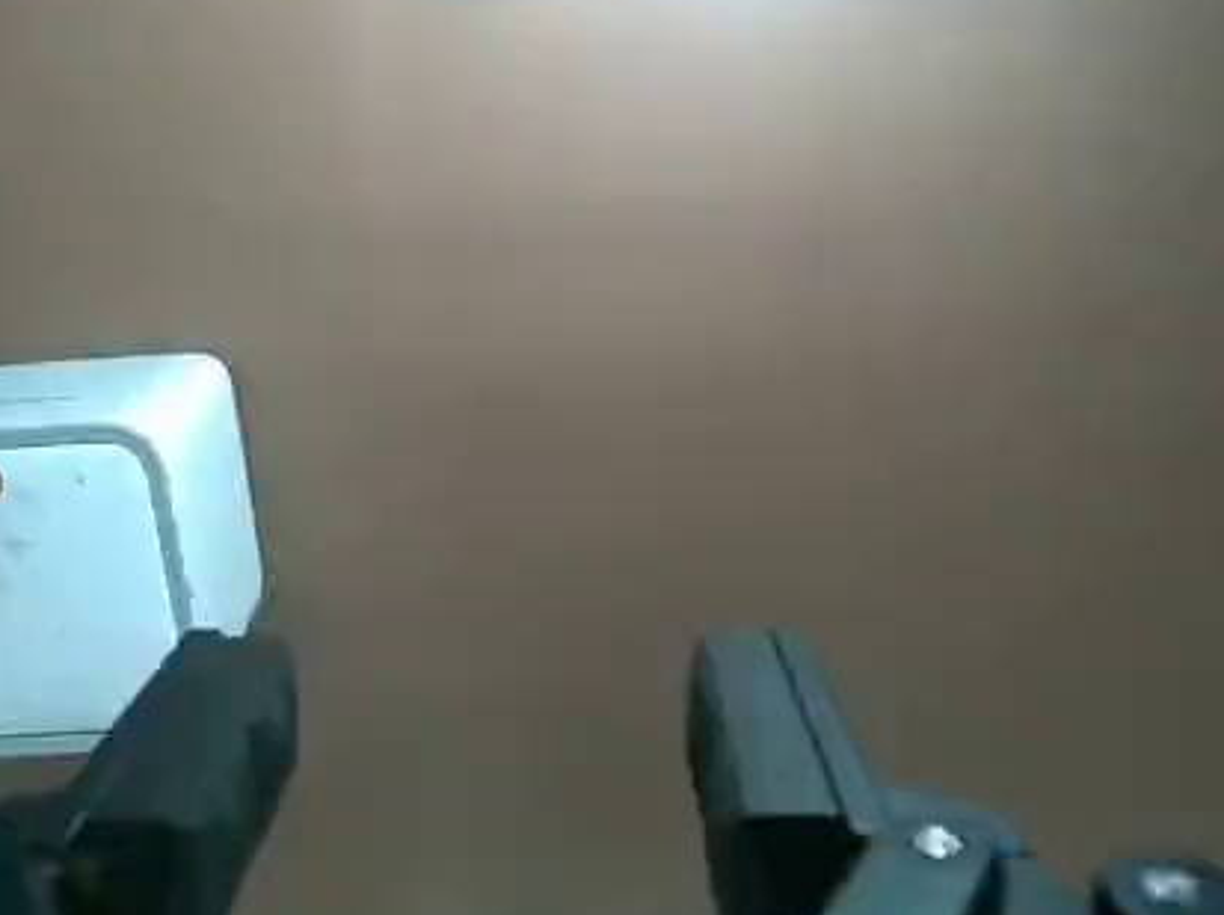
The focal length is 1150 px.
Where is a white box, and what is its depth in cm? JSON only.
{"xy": [25, 528], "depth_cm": 46.7}
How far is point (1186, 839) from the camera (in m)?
0.643
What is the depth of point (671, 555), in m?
0.598
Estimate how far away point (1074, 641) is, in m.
0.610
